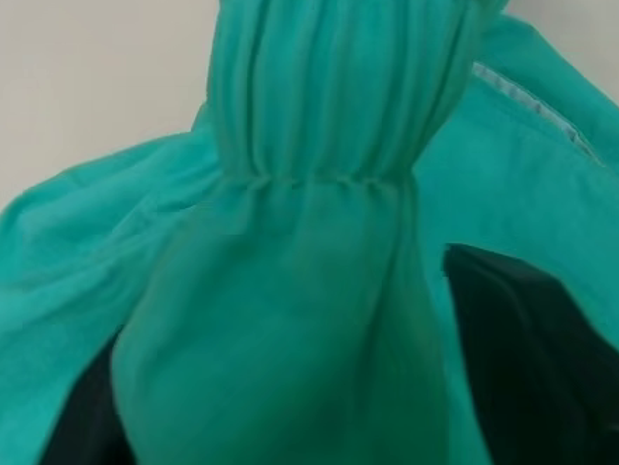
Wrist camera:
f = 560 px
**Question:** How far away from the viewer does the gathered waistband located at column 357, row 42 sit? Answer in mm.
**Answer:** I'd estimate 74 mm.

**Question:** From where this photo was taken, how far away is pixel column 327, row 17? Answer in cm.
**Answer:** About 7.4 cm from the camera.

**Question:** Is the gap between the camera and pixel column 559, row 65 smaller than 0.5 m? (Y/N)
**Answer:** Y

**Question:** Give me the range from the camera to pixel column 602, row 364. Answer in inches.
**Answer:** The depth is 2.5 in.

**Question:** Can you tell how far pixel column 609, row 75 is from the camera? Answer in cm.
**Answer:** That's 20.7 cm.

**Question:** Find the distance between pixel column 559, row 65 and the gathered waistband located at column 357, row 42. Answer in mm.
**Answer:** My estimate is 162 mm.

